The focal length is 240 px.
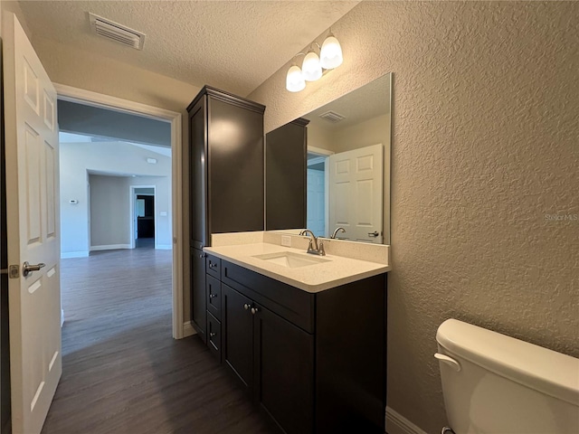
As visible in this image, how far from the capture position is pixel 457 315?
1.04 metres

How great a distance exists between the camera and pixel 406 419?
1.21m

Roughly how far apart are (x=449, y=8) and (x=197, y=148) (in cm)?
186

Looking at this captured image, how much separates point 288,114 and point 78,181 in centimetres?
669

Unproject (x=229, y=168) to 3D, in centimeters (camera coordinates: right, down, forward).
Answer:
(-51, -41, 204)

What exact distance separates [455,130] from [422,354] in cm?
103

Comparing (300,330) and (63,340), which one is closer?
(300,330)

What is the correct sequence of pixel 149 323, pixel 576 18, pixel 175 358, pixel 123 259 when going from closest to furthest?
pixel 576 18, pixel 175 358, pixel 149 323, pixel 123 259

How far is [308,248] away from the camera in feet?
5.85

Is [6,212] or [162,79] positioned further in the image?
[162,79]

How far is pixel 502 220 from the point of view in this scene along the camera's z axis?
91cm

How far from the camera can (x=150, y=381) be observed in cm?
168

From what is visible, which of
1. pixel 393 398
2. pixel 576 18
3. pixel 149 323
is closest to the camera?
pixel 576 18

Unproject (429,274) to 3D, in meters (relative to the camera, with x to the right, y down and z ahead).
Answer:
(0.65, 0.27, 1.13)

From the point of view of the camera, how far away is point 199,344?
7.08 ft

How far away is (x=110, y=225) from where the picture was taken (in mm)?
7254

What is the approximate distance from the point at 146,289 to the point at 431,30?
425 cm

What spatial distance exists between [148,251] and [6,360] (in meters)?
6.25

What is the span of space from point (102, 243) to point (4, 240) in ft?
23.8

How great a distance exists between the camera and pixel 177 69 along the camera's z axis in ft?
6.73

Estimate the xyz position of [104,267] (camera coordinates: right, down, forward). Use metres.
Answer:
(-3.81, 1.03, 4.98)

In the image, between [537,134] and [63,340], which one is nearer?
[537,134]

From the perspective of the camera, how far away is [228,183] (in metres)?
2.04
